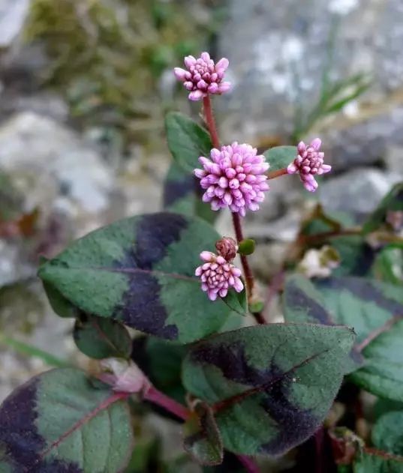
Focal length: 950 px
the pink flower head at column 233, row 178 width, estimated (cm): 1.1
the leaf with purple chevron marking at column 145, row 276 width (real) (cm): 1.9
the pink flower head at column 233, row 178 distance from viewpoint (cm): 13.3
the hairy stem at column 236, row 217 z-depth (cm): 13.9
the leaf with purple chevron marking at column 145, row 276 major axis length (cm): 3.3
